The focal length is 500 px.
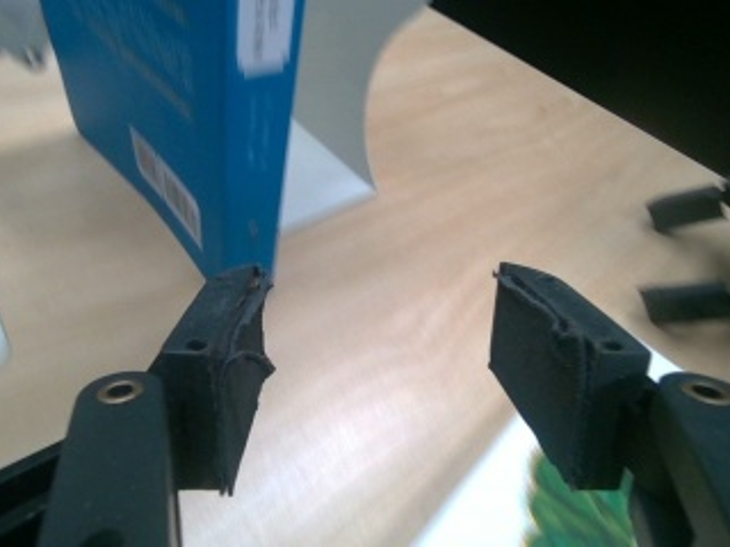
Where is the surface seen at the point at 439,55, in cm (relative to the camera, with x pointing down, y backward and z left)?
(-21.4, -49.0, -7.2)

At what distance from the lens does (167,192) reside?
0.234m

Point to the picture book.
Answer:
(530, 504)

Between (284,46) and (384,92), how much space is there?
0.903 ft

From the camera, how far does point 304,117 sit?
34.0 cm

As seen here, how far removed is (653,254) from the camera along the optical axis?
1.155ft

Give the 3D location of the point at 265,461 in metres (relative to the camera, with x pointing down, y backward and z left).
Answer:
(0.075, -0.195, 0.040)

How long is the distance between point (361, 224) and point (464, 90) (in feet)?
0.737

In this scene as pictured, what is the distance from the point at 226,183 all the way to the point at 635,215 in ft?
1.042

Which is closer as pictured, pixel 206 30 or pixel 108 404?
pixel 108 404

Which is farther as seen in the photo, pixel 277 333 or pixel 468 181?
pixel 468 181

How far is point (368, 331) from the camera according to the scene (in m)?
0.249

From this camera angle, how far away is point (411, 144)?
374 mm

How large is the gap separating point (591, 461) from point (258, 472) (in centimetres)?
14.8

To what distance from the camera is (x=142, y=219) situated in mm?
262

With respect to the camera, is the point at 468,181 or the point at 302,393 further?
the point at 468,181

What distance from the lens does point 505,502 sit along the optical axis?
19.3 cm

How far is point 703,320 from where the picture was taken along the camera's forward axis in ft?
0.924
